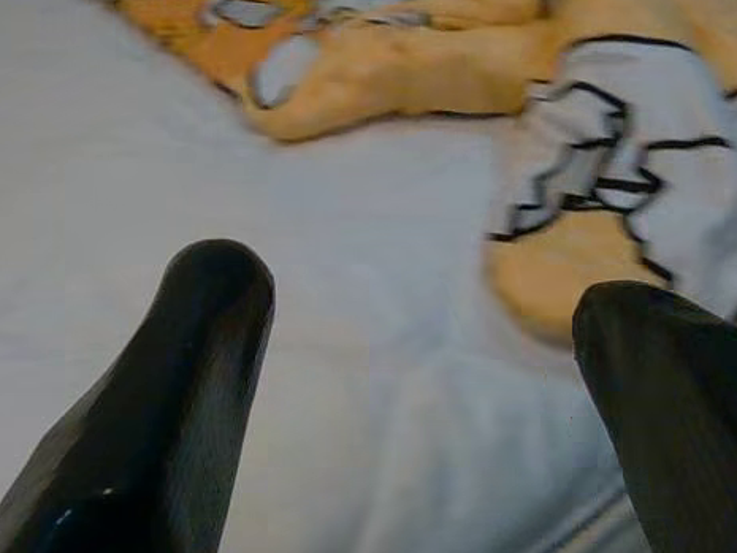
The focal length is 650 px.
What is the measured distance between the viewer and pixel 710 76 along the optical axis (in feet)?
1.235

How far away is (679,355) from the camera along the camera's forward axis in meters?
0.076

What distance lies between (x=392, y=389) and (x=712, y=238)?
185mm

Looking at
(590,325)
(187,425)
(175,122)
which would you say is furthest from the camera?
(175,122)

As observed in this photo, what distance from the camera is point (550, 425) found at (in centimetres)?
31.3

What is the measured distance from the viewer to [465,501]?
0.290m

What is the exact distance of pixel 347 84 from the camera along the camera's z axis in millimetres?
455

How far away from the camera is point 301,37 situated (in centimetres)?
58.8

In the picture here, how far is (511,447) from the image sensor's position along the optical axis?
304mm

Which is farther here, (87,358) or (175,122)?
(175,122)

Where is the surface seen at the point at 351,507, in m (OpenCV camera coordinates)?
(-0.008, 0.098, 0.278)

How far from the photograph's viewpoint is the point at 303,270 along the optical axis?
0.365 meters

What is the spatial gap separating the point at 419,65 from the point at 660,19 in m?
0.159

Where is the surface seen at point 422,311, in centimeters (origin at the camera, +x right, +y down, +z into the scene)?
(2.8, 1.8, 34.1)

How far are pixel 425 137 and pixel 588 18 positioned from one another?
13.2 cm

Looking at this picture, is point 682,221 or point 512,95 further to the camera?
point 512,95

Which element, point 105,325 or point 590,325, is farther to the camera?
point 105,325

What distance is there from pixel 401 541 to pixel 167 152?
32.9 cm

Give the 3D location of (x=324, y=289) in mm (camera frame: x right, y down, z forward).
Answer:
(-25, 7, 354)

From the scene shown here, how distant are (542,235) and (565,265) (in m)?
0.023

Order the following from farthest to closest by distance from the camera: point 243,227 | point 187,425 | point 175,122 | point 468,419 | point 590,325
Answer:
point 175,122 → point 243,227 → point 468,419 → point 590,325 → point 187,425

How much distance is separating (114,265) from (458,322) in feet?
0.663

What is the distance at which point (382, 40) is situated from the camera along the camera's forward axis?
0.460 meters
